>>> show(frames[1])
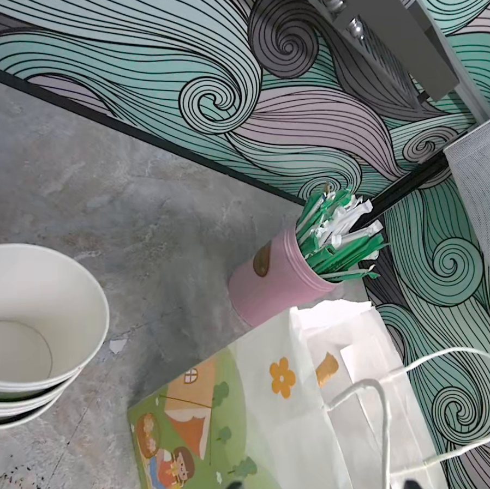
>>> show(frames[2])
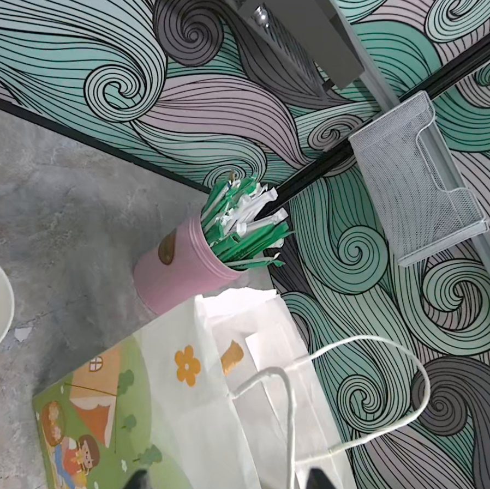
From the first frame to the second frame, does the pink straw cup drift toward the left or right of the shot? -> Left.
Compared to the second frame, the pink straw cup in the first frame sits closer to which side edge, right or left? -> Right.
